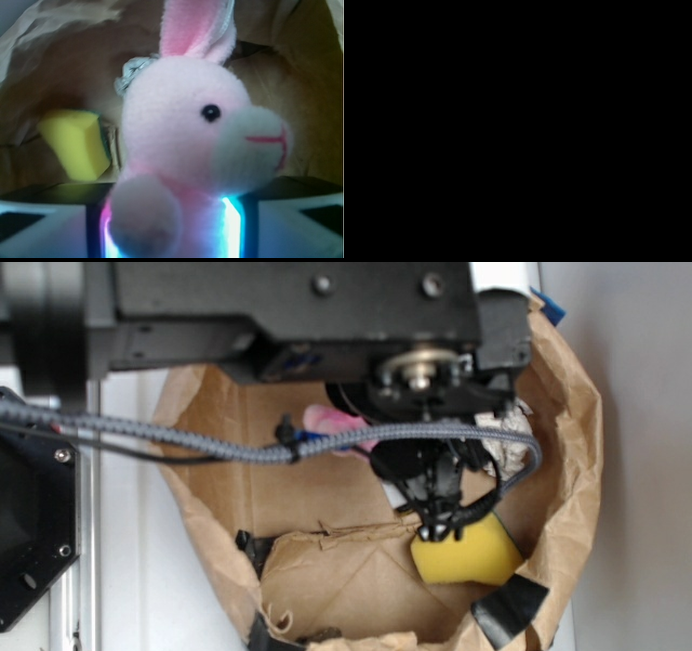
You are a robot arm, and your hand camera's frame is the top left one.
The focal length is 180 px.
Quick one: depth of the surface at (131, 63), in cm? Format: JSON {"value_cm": 13.8}
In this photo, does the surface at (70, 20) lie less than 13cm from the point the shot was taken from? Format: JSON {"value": true}
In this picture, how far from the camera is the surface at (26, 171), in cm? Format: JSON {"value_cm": 16.7}
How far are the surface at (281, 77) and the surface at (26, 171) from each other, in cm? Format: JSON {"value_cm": 26.2}
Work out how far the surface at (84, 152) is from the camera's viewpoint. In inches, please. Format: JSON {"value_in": 5.2}
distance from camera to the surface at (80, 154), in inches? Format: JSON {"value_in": 5.2}
